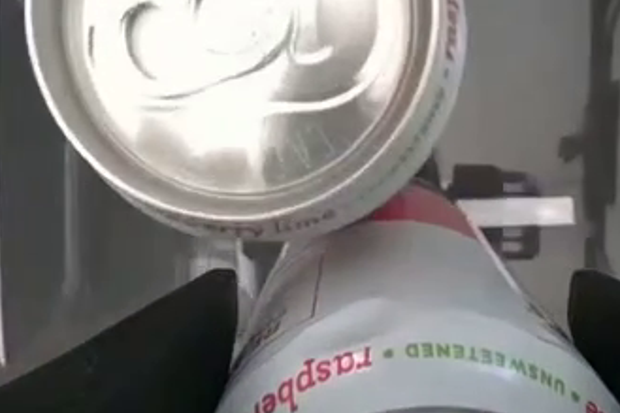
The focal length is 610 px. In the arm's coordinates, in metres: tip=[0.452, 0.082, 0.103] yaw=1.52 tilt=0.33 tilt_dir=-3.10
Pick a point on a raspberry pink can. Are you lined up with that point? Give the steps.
Raspberry pink can: at (404, 393)
Where the gripper would land: (418, 296)
Gap right in the image ≈ -0.003 m
Gap up in the image ≈ -0.001 m
Image right, in the arm's axes = (cos(yaw), sin(yaw)) = (cos(1.52), sin(1.52)) = (0.051, 0.999)
Image up, in the arm's axes = (-sin(yaw), cos(yaw)) = (-0.999, 0.051)
Move = gap right × image right + gap up × image up = -0.003 × (0.051, 0.999) + (-0.001) × (-0.999, 0.051) = (0.001, -0.003) m
Goal = tip + move = (0.452, 0.082) + (0.001, -0.003) = (0.453, 0.079) m
Distance to move = √(0.001² + (-0.003)²) = 0.003 m
Lined up (within 0.02 m)? 0.003 < 0.02, so yes
